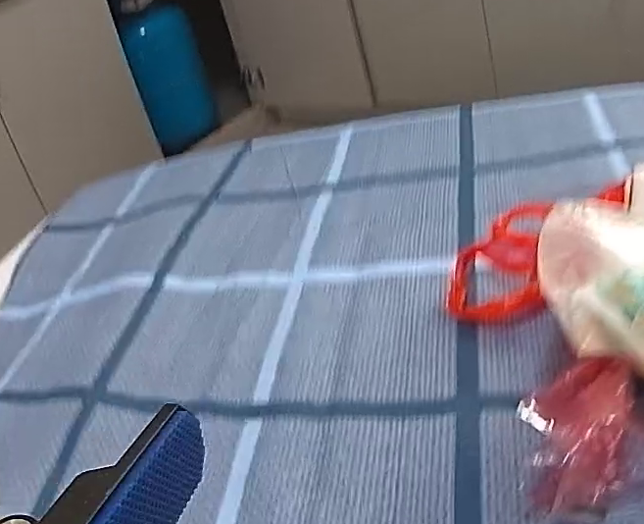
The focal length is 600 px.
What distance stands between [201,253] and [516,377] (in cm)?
24.8

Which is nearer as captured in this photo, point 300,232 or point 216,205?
point 300,232

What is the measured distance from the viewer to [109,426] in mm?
308

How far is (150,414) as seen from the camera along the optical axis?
0.308 meters

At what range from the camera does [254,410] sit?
29.5 centimetres

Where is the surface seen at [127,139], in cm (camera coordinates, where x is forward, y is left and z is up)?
(159.1, 54.4, 32.4)

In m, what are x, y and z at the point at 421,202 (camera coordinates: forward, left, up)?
(0.403, -0.066, 0.040)

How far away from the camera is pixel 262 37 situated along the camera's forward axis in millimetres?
1782

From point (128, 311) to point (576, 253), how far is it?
0.974 ft

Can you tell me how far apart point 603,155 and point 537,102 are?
0.112 metres

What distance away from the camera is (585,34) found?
46.24 inches

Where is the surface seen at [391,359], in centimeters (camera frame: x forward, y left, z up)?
(29.7, -3.4, -4.8)

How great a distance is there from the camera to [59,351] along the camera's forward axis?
383mm

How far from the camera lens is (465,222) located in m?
0.371

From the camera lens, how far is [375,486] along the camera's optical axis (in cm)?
23.9

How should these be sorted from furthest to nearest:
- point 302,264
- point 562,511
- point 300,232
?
1. point 300,232
2. point 302,264
3. point 562,511

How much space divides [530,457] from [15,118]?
1438mm

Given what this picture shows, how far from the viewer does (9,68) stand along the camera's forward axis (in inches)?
50.04

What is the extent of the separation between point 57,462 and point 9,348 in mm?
156

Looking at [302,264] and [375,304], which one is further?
[302,264]

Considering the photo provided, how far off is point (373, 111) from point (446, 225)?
54.84 inches

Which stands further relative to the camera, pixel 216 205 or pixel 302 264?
pixel 216 205

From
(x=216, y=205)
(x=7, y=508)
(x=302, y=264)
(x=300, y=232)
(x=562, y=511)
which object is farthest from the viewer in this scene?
(x=216, y=205)
